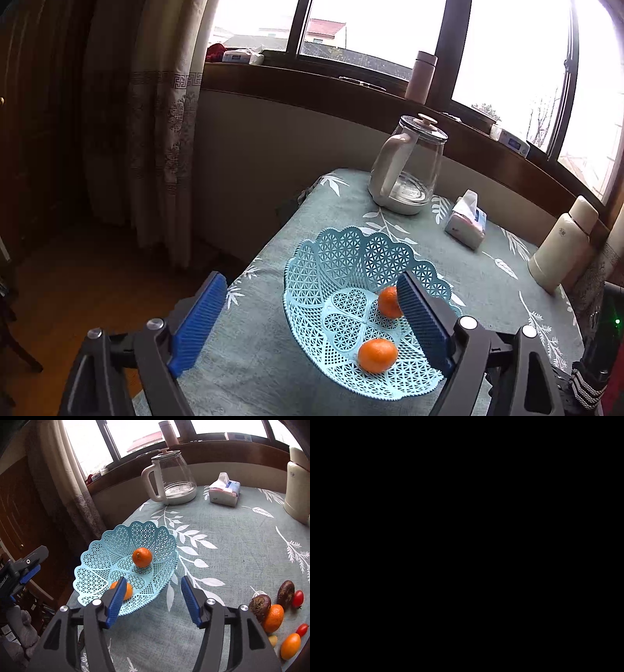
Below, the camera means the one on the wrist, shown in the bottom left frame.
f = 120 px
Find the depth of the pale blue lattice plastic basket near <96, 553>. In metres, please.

0.268 metres.

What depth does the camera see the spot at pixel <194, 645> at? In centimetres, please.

11.3 centimetres.

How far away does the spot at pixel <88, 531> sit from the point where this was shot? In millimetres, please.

1023 millimetres.

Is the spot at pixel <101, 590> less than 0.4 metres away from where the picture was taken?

Yes.

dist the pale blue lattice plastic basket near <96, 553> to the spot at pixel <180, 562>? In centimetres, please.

19.7 centimetres.

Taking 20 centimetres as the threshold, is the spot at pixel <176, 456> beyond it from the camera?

Yes.

